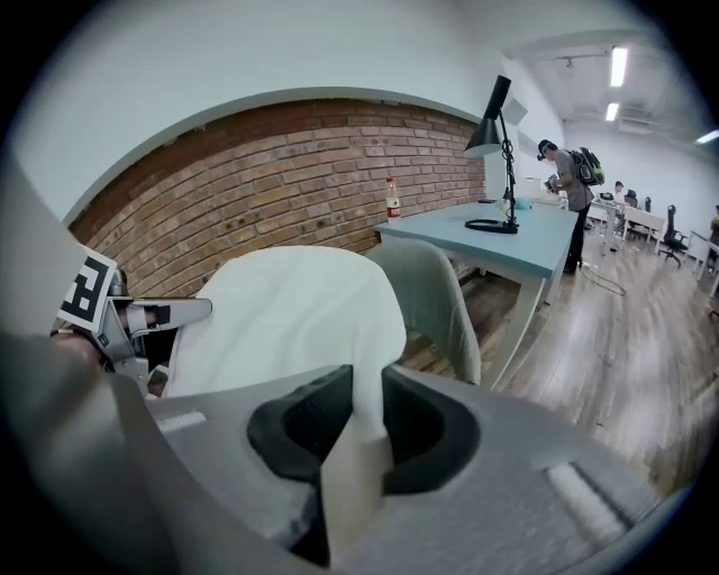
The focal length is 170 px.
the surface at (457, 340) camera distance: 33.6 centimetres
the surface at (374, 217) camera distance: 89.4 centimetres
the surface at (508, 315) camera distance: 105.3 centimetres
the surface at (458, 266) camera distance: 137.8 centimetres
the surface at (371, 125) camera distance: 69.1 centimetres
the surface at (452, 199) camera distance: 109.8 centimetres
